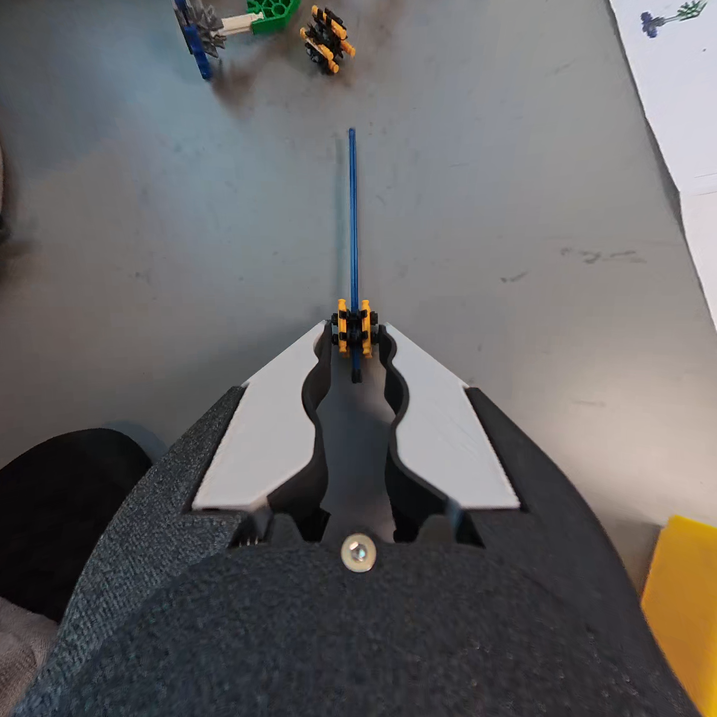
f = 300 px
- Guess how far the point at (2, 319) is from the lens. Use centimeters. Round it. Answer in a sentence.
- The point at (2, 319) lies at roughly 19cm from the camera.
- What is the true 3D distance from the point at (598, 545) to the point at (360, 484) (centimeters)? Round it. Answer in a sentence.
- The point at (360, 484) lies at a distance from the point at (598, 545) of about 11cm.
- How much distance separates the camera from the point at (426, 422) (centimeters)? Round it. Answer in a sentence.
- The point at (426, 422) sits 8cm from the camera.
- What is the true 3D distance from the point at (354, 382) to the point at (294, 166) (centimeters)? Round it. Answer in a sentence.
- A string stretched from the point at (354, 382) to the point at (294, 166) would measure 13cm.
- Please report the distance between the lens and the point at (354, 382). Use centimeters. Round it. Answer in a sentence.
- From the lens, the point at (354, 382) is about 15cm away.
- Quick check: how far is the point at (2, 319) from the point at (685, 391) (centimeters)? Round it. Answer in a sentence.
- The distance separating the point at (2, 319) and the point at (685, 391) is roughly 38cm.
